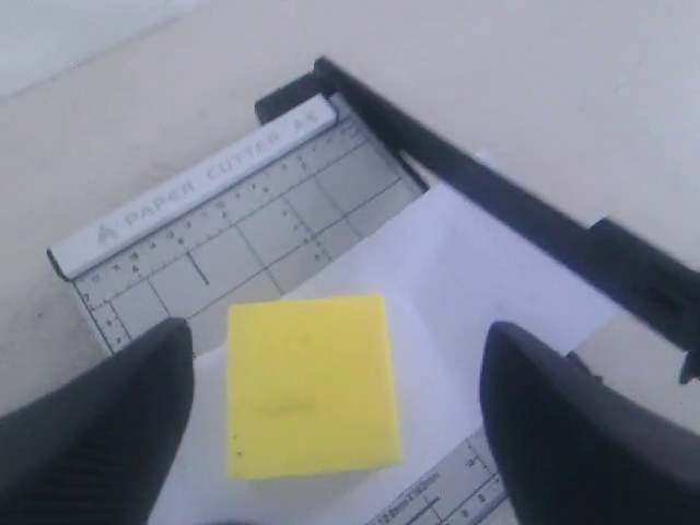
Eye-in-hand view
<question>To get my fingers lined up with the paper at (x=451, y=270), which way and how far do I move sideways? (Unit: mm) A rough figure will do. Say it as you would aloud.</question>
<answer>Right: fifty-eight millimetres</answer>
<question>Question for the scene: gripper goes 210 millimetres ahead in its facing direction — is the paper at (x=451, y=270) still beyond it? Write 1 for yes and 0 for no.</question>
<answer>0</answer>
